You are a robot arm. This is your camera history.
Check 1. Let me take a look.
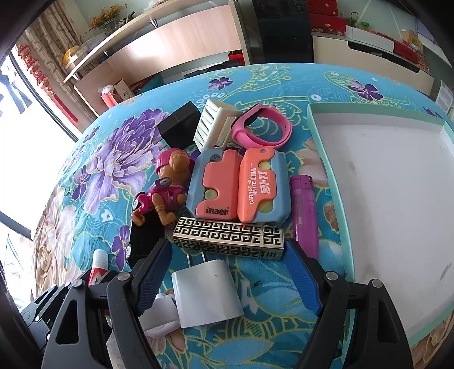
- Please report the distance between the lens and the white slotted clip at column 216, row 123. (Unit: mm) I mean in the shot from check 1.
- 146mm
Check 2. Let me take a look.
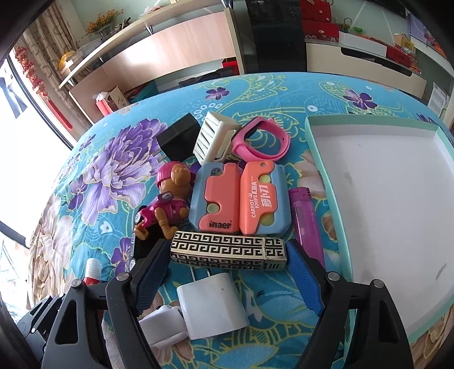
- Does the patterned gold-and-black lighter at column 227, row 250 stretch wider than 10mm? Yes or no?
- yes
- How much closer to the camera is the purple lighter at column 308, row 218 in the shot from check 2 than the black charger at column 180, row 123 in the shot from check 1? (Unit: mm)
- 45mm
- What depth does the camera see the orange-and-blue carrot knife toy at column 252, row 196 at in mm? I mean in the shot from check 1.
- 129mm
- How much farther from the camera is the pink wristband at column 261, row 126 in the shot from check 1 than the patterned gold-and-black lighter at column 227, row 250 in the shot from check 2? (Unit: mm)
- 79mm
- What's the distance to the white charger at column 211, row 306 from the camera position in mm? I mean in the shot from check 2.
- 96mm
